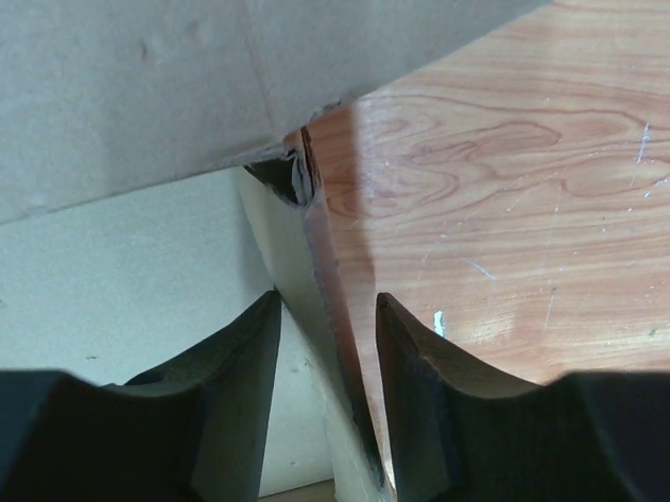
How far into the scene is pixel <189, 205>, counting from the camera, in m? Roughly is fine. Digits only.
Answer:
0.13
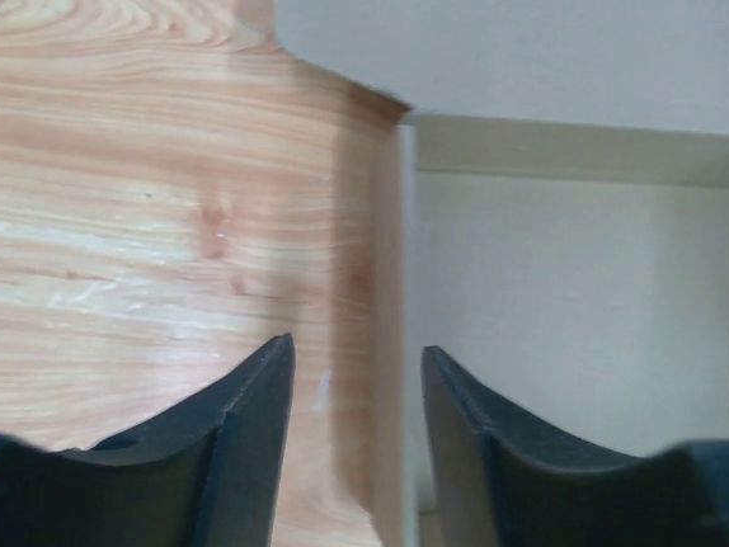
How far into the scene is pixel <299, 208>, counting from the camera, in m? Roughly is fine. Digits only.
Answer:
0.25
